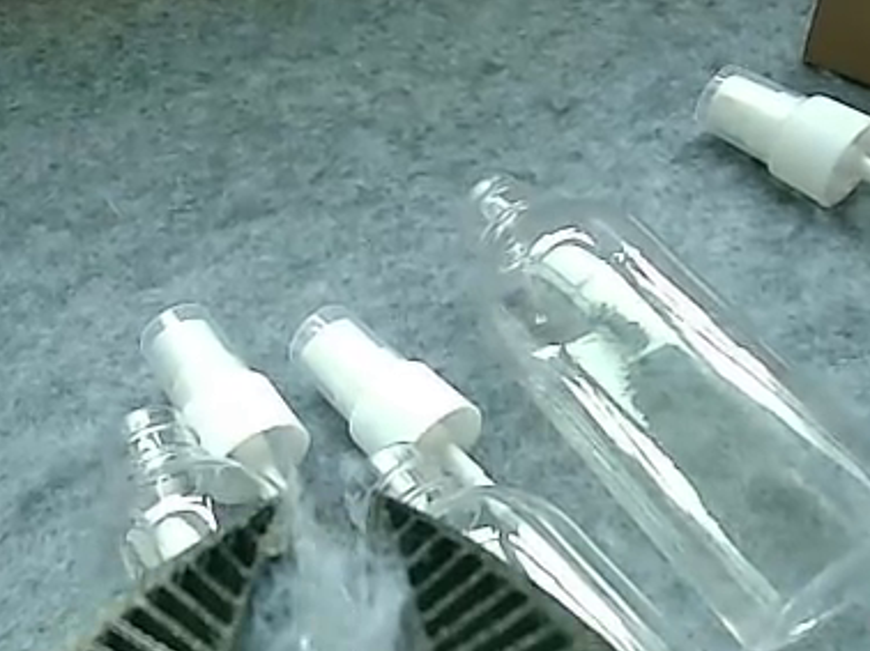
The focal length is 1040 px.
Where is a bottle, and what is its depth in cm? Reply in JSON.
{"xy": [762, 495], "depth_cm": 21.3}
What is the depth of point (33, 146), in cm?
29.9
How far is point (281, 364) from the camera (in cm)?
24.3
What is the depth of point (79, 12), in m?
0.339
